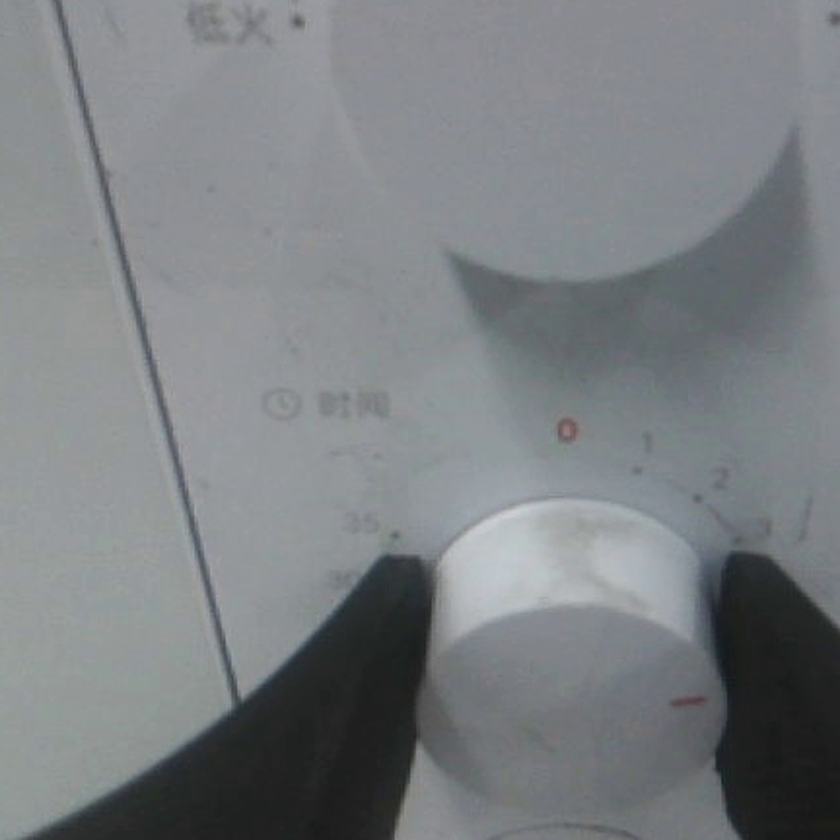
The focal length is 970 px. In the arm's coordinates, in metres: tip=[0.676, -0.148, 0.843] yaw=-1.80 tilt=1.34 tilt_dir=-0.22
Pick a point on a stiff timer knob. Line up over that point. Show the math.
Stiff timer knob: at (559, 654)
Where the gripper would land: (565, 624)
Gap right in the image: about -0.001 m
Gap up in the image: about -0.012 m
Image right, in the arm's axes = (cos(yaw), sin(yaw)) = (cos(-1.80), sin(-1.80)) = (-0.227, -0.974)
Image up, in the arm's axes = (-sin(yaw), cos(yaw)) = (0.974, -0.227)
Move = gap right * image right + gap up * image up = -0.001 * (-0.227, -0.974) + (-0.012) * (0.974, -0.227) = (-0.011, 0.004) m
New position = tip + move = (0.676, -0.148) + (-0.011, 0.004) = (0.665, -0.144) m
Length of the move = sqrt((-0.011)^2 + 0.004^2) = 0.012 m
Lined up already (within 0.02 m)? 0.012 < 0.02, so yes
